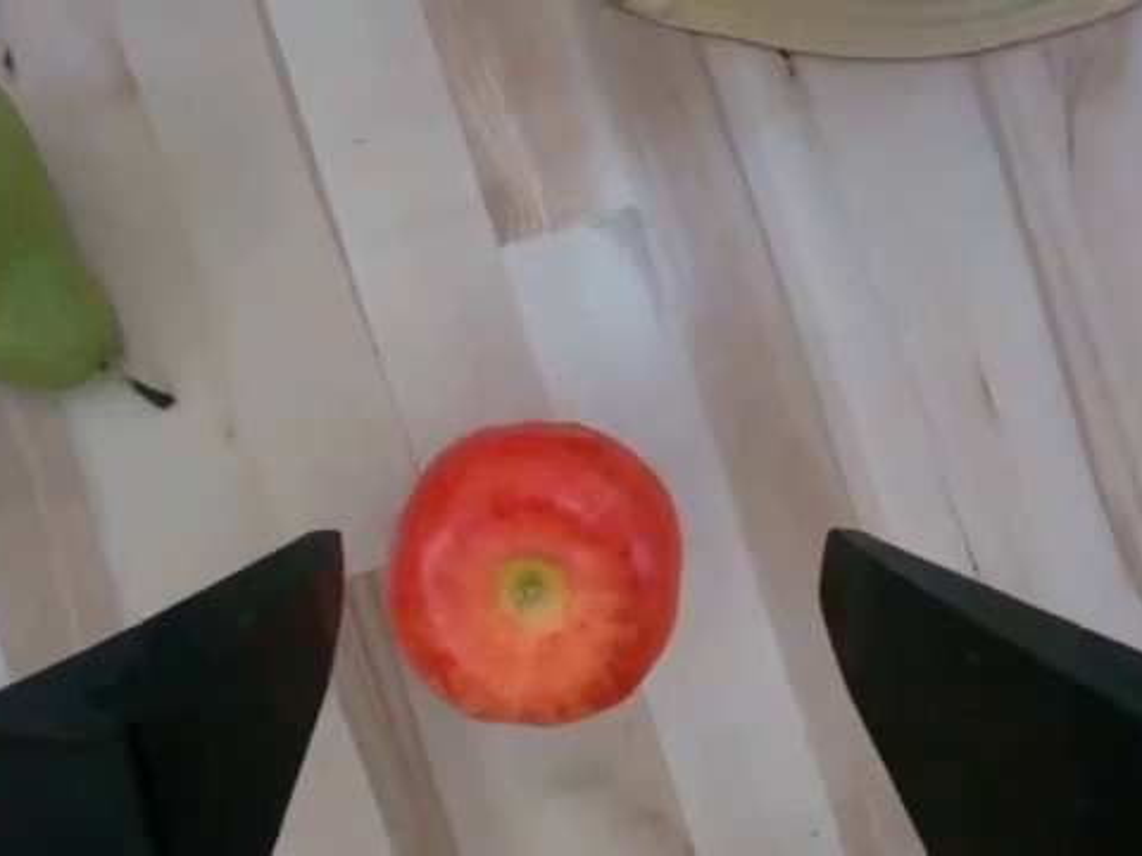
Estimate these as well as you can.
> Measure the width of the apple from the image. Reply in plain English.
Around 6.6 centimeters, I'd say.
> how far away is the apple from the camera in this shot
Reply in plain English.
It's 16.8 centimeters away.
